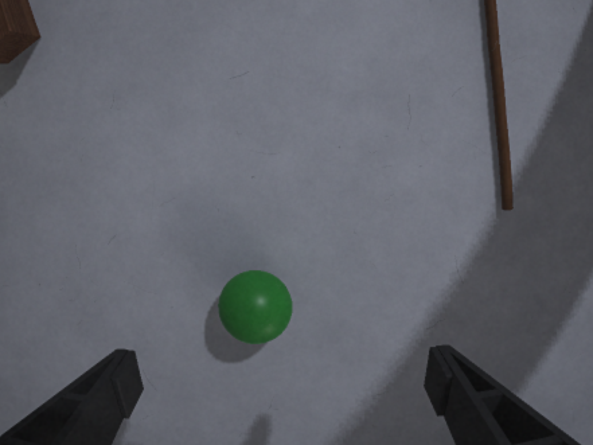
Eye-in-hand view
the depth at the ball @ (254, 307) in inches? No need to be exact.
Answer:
From where the picture was taken, the ball @ (254, 307) is about 8 inches away.
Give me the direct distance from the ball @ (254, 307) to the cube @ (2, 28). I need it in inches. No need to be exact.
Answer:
From the ball @ (254, 307) to the cube @ (2, 28) it is 8 inches.
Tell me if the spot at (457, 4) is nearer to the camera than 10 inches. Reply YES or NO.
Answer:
YES
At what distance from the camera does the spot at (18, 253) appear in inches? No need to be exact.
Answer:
The distance from the camera to the spot at (18, 253) is 9 inches.
